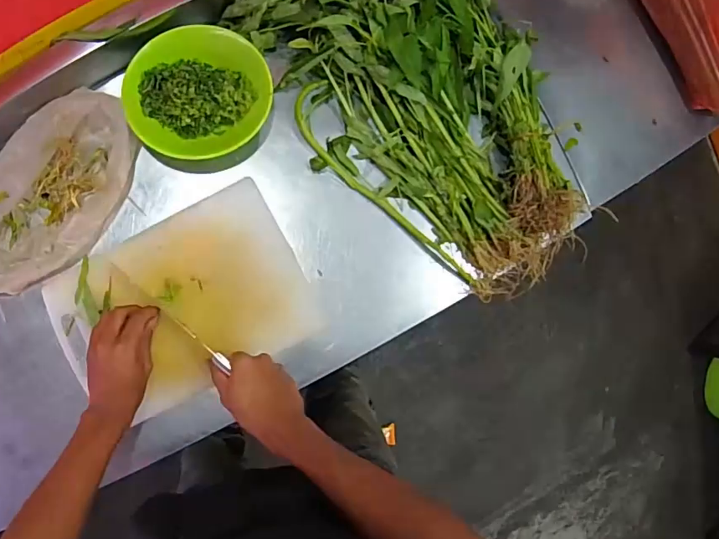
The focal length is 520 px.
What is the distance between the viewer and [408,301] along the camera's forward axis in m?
0.645

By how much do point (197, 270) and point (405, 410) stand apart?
3.441 ft

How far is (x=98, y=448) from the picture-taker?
429 millimetres

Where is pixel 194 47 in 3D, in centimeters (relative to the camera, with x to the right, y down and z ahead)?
(-18.8, -28.4, 58.1)

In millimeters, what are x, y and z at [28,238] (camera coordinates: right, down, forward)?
(-393, -47, 528)

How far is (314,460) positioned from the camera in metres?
0.461

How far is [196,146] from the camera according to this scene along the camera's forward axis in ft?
1.923

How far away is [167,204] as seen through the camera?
1.938ft

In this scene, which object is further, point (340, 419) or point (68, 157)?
point (340, 419)

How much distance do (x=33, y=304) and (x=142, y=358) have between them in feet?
0.562

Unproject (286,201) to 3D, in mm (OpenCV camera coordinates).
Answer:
(-87, -83, 621)

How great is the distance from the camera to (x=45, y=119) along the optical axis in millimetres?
491

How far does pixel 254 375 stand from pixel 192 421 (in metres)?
0.129

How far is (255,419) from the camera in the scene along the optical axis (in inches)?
19.70

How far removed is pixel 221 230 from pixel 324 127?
0.608 ft

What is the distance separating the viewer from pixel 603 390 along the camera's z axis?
1.679 m

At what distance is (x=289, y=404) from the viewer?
1.648ft

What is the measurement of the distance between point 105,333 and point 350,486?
30.5cm

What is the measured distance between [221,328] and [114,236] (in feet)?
0.573
